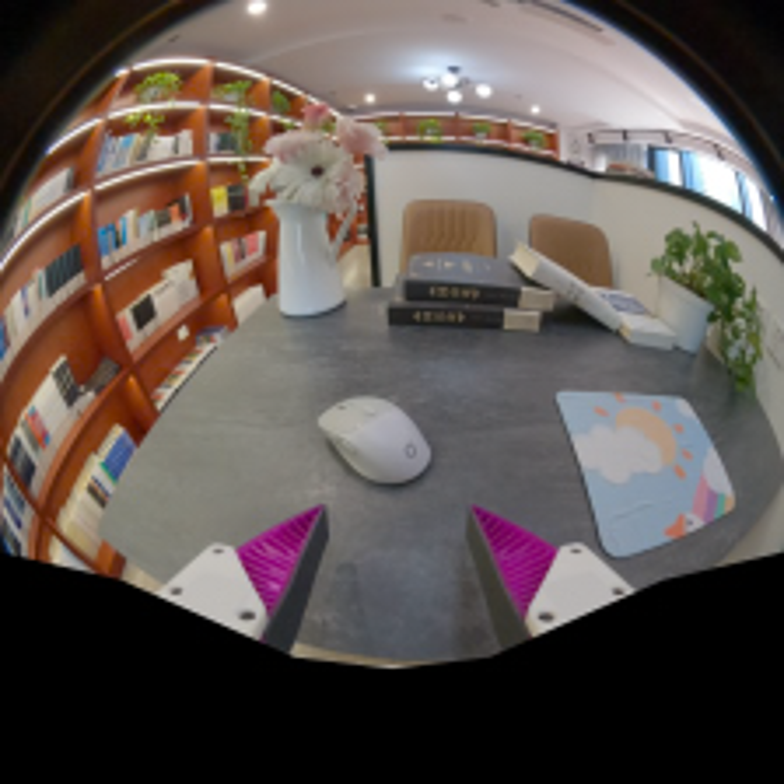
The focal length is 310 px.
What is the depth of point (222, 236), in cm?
172.5
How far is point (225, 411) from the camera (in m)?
0.32
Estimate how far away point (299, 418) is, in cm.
30.7
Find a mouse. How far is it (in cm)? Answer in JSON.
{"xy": [372, 435], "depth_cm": 23.4}
